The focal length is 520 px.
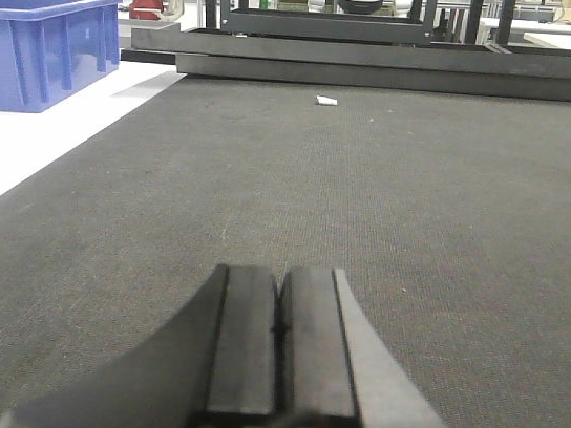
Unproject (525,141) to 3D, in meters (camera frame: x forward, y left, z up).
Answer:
(0.732, -0.332, 0.102)

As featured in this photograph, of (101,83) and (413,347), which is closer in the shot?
(413,347)

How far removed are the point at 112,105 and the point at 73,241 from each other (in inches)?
21.97

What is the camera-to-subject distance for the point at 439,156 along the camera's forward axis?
652 millimetres

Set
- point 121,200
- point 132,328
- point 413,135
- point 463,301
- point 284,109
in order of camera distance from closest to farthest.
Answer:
point 132,328
point 463,301
point 121,200
point 413,135
point 284,109

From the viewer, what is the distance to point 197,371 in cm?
7.9

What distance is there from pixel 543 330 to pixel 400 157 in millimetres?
330

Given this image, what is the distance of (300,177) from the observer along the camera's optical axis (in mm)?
564

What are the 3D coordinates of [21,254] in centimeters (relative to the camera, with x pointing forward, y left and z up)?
(39.3, 20.1, -3.1)

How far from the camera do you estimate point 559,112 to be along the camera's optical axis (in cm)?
89.0

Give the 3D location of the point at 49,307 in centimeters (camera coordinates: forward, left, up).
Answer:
(33.4, 15.2, -6.0)

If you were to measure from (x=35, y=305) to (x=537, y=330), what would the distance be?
323mm

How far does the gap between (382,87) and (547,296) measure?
2.234ft

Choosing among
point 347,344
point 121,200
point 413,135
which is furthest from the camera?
point 413,135

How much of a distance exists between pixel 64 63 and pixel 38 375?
795 mm

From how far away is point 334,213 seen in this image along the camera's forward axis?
486 mm

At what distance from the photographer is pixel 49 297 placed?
343 mm

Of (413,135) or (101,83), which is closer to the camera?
(413,135)

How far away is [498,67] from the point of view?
0.958 meters

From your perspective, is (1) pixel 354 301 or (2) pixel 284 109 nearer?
(1) pixel 354 301

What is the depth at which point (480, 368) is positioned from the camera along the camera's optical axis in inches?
12.09

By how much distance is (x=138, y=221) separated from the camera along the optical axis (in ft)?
1.478

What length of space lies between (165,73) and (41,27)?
1.141 ft
